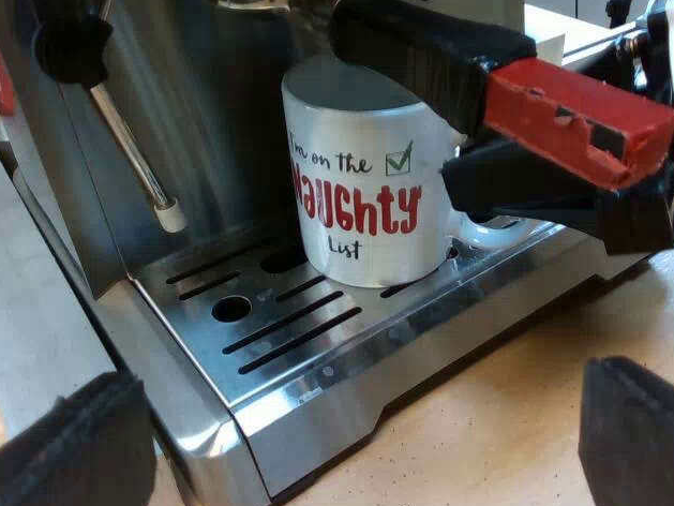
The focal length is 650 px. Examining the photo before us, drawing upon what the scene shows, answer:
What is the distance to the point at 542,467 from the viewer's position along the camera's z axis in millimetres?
298

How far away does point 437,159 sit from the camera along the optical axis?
0.947ft

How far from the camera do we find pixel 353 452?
312 mm

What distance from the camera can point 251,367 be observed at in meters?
0.293

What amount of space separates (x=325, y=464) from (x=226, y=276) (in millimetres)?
109

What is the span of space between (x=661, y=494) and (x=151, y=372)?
24.4cm

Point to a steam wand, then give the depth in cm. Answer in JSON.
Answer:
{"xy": [135, 158], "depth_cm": 31.4}

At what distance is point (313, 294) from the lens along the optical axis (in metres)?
0.325

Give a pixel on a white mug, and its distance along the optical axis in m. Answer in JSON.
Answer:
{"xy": [361, 190], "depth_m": 0.293}

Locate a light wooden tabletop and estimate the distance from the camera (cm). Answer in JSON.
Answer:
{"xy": [510, 426], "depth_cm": 31.8}

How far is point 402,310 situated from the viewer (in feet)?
1.028

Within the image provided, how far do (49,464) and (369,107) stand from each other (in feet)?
0.690

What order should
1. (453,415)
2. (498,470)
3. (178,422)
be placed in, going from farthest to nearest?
(453,415) > (498,470) > (178,422)

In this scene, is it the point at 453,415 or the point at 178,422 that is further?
the point at 453,415

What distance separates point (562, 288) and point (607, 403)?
0.874ft

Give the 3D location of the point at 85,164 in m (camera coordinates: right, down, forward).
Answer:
(-0.119, -0.042, 0.312)

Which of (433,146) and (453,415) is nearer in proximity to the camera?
(433,146)

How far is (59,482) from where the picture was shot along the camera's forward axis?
0.294 ft

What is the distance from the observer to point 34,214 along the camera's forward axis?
0.417 meters

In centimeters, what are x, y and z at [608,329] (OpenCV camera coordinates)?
(15.3, 4.3, 36.5)
